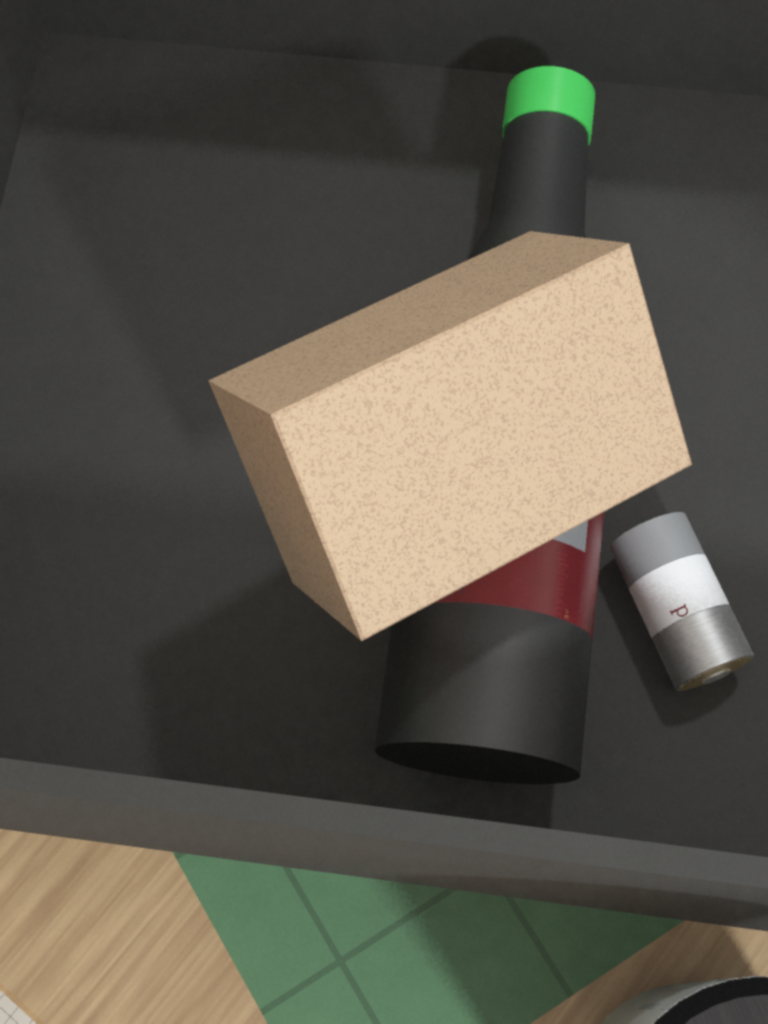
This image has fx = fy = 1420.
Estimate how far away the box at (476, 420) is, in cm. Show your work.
Actual size ~ 11.2 cm
Edges: (266, 519), (655, 338)
Size in the image = sqrt((655 - 266)**2 + (519 - 338)**2) = 429 px
Distance = focal length * actual size / size in the image = 1420 * 11.2 / 429 = 37.1 cm
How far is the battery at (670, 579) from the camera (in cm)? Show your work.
Actual size ~ 5.3 cm
Edges: (644, 522), (717, 678)
Size in the image = sqrt((717 - 644)**2 + (678 - 522)**2) = 172 px
Distance = focal length * actual size / size in the image = 1420 * 5.3 / 172 = 43.8 cm
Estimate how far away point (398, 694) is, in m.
0.403
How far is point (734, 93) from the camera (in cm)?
52.0
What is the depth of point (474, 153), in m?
0.516
